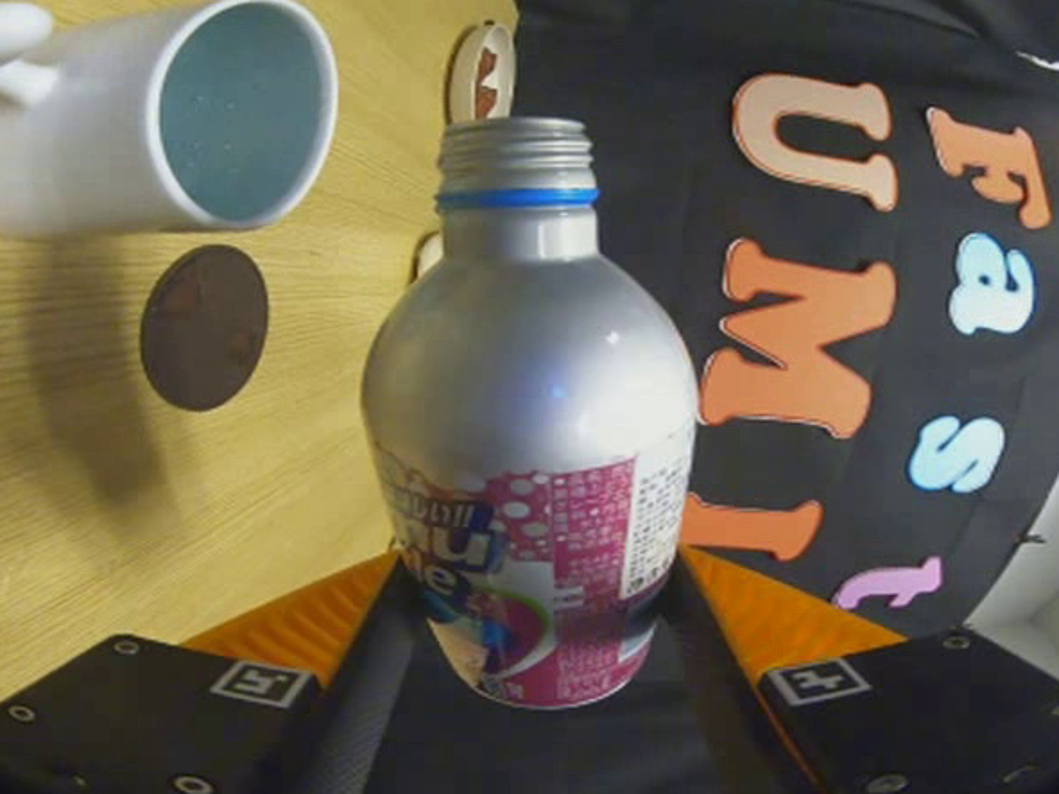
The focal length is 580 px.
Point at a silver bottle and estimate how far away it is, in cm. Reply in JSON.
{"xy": [529, 398], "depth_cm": 9.1}
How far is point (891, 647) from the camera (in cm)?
7.0
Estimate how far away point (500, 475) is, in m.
0.09
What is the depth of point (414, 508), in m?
0.10
